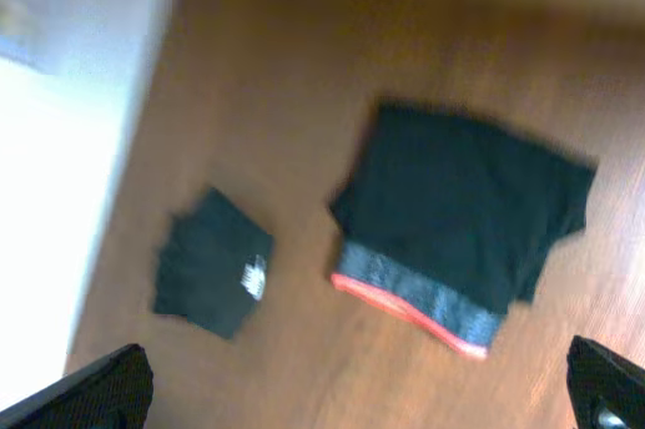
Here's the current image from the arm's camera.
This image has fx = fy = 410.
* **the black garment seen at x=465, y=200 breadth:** 213 mm
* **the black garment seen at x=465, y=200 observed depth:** 394 mm
